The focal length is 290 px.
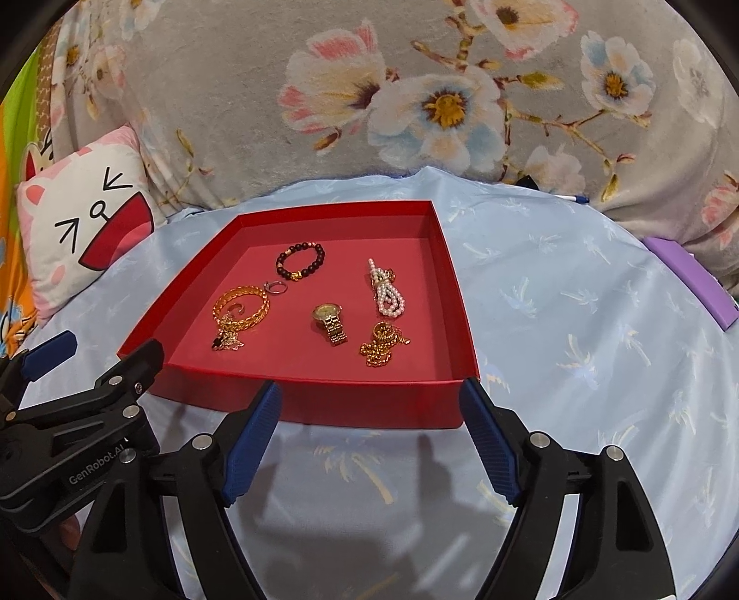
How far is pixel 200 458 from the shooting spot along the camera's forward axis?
0.060 m

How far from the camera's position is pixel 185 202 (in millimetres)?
504

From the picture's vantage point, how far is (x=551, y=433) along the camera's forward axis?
14.0 cm

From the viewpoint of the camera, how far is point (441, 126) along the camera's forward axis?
369mm

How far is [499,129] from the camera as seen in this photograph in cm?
35.5

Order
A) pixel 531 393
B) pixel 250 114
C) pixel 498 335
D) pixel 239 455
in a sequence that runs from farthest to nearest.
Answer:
pixel 250 114 → pixel 498 335 → pixel 531 393 → pixel 239 455

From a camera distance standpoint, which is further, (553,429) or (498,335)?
(498,335)

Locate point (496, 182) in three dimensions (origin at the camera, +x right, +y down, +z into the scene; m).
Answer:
(0.221, -0.227, 0.434)

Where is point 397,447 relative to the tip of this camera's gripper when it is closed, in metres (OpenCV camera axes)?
(0.014, 0.041, 0.020)

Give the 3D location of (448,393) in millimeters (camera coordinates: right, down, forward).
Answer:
(37, 39, 129)

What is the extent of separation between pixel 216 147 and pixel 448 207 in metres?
0.430

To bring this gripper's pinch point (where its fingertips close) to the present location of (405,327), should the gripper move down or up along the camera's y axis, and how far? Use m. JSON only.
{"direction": "up", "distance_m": 0.024}

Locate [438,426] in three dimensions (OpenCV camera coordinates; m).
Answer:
(0.039, 0.067, 0.152)

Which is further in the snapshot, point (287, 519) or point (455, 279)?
point (455, 279)

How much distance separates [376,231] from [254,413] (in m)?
0.279

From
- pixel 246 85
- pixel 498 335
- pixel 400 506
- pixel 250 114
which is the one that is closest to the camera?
pixel 400 506

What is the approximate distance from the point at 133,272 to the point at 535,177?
2.317 ft

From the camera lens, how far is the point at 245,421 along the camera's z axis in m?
0.080

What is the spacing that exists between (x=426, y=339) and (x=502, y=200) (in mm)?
271

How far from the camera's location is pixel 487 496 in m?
0.119

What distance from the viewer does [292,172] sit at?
0.462 m

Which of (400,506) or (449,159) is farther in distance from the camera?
(449,159)

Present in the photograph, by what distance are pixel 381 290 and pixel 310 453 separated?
0.145m

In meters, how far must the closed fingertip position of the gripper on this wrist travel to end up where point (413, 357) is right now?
0.076

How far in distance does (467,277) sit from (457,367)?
12.3 centimetres

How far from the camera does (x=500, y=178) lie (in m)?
0.428

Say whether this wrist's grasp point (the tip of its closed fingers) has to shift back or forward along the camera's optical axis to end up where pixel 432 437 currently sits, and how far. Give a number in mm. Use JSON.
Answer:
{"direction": "forward", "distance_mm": 22}
